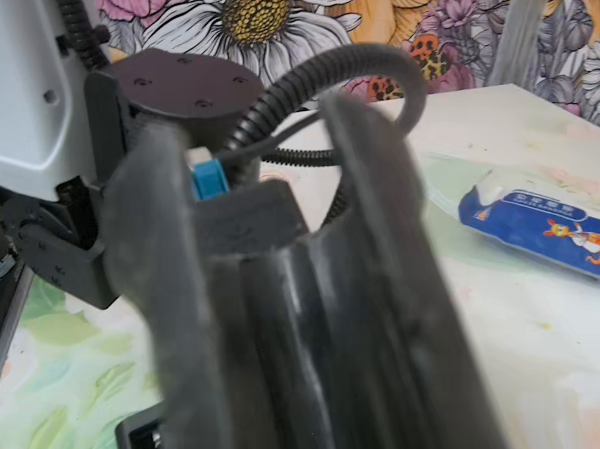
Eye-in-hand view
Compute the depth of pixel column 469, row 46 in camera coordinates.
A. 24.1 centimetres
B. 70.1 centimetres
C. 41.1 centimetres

B. 70.1 centimetres

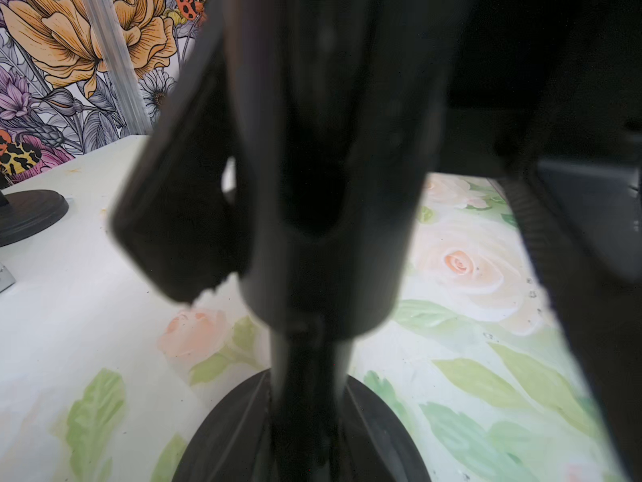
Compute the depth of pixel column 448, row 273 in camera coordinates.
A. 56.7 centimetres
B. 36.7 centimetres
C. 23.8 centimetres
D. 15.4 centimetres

C. 23.8 centimetres

